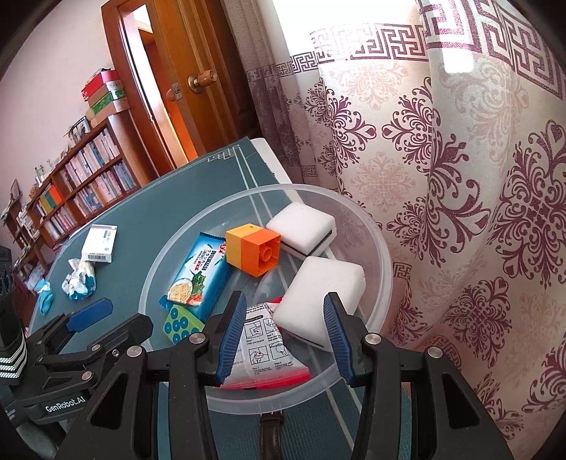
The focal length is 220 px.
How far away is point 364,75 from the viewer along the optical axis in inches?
7.27

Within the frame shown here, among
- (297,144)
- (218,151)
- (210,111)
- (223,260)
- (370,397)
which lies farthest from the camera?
(297,144)

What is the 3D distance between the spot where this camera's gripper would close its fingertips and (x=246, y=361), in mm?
48

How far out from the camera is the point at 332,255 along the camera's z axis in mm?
199

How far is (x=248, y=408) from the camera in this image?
0.092 metres

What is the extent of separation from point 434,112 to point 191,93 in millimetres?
661

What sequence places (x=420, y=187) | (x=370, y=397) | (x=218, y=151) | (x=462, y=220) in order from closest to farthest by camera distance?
(x=370, y=397) → (x=462, y=220) → (x=420, y=187) → (x=218, y=151)

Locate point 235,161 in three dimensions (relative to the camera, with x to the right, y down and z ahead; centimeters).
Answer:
(-10.2, -16.2, 42.8)

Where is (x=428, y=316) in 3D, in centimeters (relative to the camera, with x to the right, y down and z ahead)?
(14.2, 7.5, 16.9)

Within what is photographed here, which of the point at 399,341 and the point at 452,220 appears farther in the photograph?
the point at 399,341

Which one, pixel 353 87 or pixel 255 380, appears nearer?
pixel 255 380

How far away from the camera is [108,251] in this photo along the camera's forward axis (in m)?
0.290

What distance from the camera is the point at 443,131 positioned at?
83 mm

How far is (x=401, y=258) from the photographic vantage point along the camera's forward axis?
36.6cm

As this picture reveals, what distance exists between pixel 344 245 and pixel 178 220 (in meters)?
0.262

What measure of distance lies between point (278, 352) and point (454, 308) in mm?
233

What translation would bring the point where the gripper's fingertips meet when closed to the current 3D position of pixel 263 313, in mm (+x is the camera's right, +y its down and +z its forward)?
(-15, 13, 12)

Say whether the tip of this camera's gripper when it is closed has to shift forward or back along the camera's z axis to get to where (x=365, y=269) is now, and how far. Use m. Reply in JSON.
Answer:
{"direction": "forward", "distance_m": 0.028}

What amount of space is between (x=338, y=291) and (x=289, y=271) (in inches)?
2.56

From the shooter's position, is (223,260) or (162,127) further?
(162,127)

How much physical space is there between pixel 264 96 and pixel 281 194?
0.702 metres

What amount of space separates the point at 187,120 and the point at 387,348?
2.255ft

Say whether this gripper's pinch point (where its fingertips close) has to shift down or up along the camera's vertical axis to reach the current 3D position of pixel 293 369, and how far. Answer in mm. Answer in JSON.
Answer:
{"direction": "down", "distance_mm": 43}

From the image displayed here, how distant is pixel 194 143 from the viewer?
584mm

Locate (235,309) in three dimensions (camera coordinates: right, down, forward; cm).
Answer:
(-2.4, 3.4, 10.0)

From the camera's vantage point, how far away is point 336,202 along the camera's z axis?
0.666ft

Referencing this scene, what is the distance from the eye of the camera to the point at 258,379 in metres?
0.115
